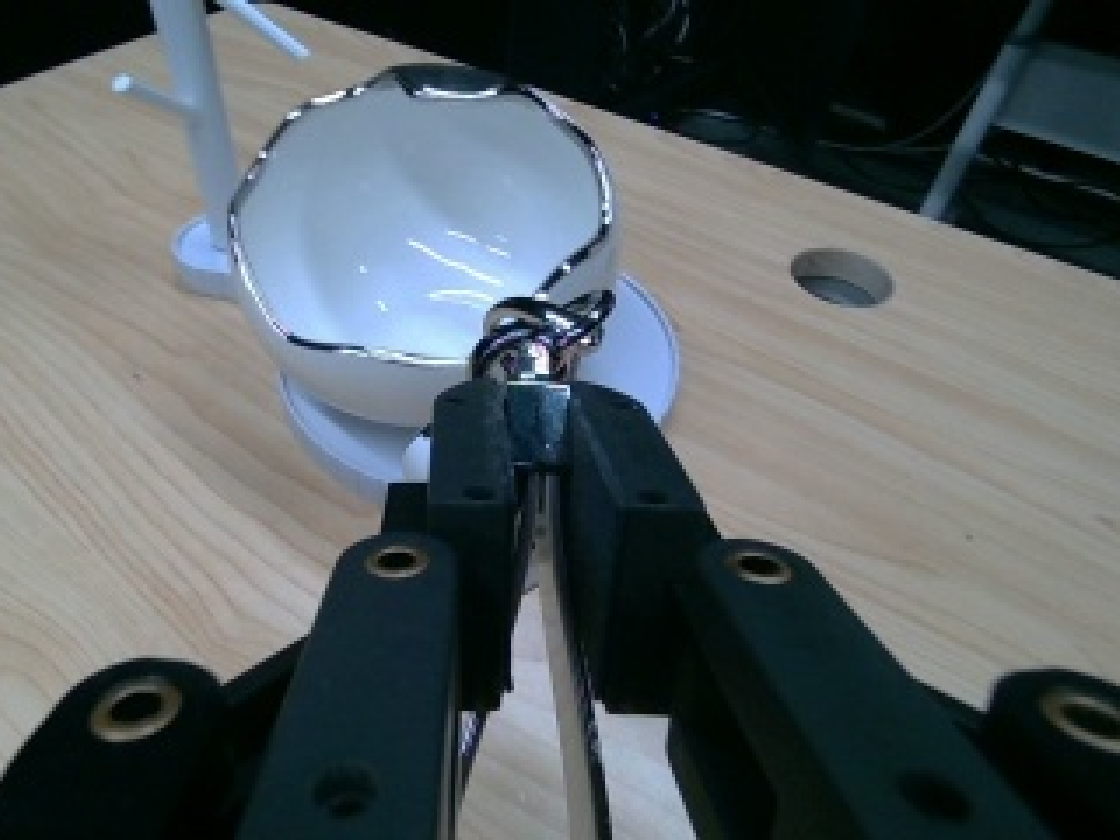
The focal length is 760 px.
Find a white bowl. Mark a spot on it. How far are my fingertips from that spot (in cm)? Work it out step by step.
Where the fingertips would meet: at (531, 464), depth ≈ 11.2 cm
White bowl: at (425, 208), depth ≈ 32.7 cm
Ahead = object depth − fingertip depth = 32.7 − 11.2 = 21.5 cm
Right of the fingertips ≈ -2.9 cm
Down from the fingertips ≈ -9.7 cm
Distance = √(ahead² + right² + down²) = √(21.5² + (-2.9)² + (-9.7)²) = 23.8 cm
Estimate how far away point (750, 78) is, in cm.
170.9
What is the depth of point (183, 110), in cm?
31.6
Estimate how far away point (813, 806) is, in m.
0.050
